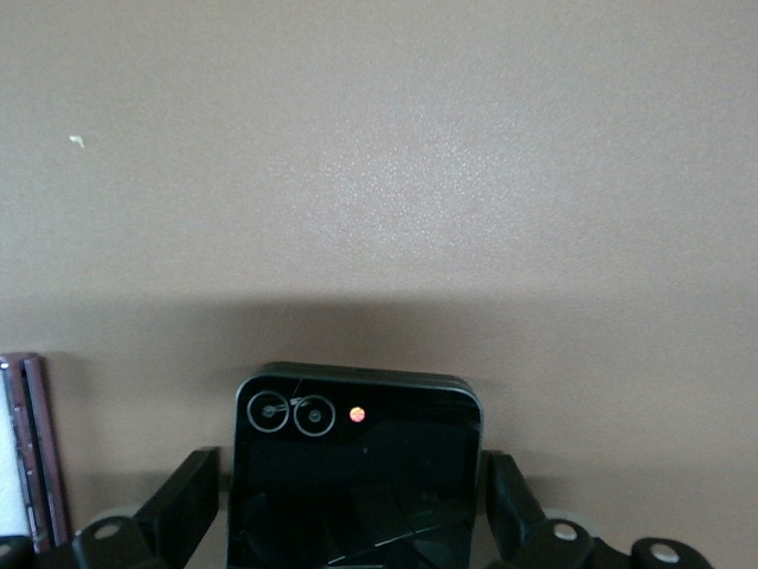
Operator question: how far should I jog the arm left/right and up/down to center on the small squarish black phone at column 361, row 445? Answer: right: 0.2 inches / up: 0.8 inches
How far away from the viewer does the small squarish black phone at column 361, row 445 sit? Answer: 5.2 inches
